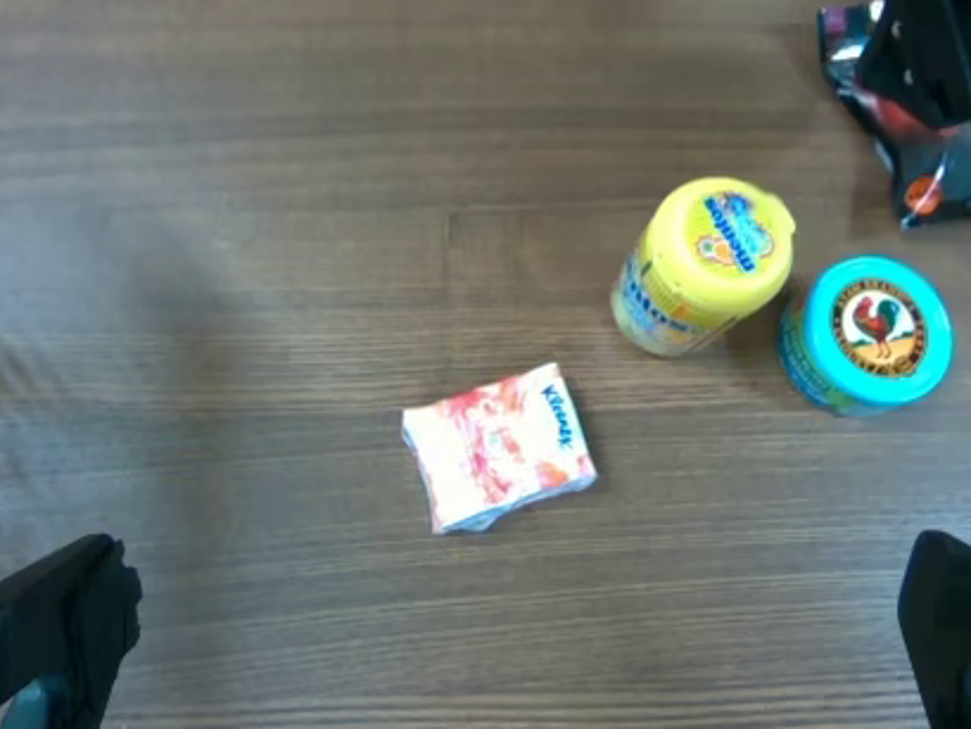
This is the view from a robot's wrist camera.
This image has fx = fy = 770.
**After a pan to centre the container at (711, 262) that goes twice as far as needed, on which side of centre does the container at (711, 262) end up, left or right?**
left

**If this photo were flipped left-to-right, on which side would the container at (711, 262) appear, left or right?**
left

